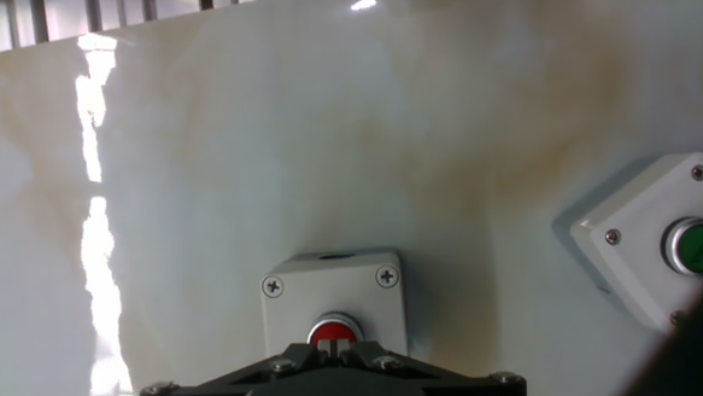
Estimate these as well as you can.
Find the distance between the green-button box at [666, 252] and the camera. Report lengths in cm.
Its depth is about 27.1 cm.

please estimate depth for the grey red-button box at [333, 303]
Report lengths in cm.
The grey red-button box at [333, 303] sits about 27.6 cm away.

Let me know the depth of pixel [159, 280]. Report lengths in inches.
Looks like 14.6 in.

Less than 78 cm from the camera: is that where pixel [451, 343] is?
Yes.

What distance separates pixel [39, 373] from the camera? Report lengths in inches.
14.9 in, roughly.

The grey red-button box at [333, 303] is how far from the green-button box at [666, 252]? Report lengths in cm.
It comes to 16.6 cm.

